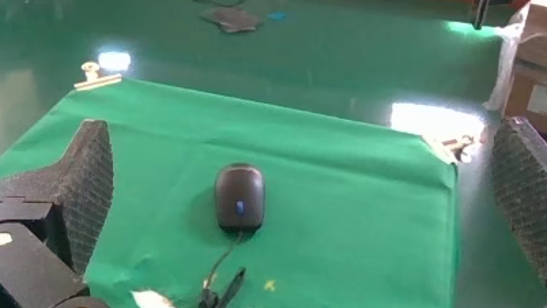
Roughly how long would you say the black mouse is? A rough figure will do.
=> 8 centimeters
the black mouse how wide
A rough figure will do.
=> 6 centimeters
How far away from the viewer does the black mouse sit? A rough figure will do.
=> 69 centimeters
